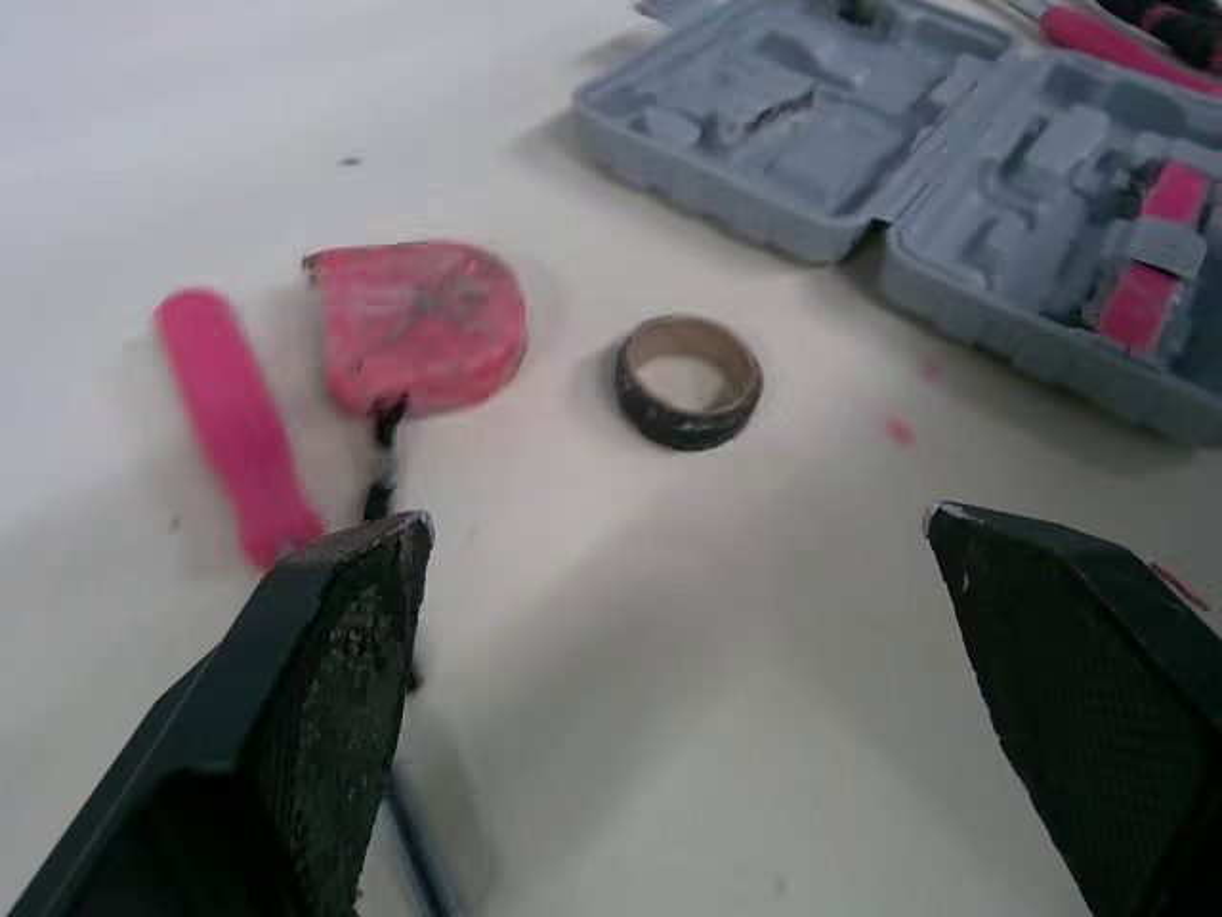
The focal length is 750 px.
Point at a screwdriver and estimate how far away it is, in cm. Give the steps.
Pixel: (235, 419)
Edge pixels: (198, 440), (275, 408)
Apparent size = √((275 - 198)² + (440 - 408)²) = 83 px
Real size ≈ 1.9 cm
Depth = focal length · real size / apparent size = 750 · 1.9 / 83 = 17.2 cm
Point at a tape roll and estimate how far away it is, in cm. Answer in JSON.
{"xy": [688, 381], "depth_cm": 21.2}
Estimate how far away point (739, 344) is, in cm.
21.2
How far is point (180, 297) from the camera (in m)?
0.208
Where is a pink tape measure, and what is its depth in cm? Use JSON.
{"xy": [419, 323], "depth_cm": 20.3}
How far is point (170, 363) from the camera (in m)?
0.198
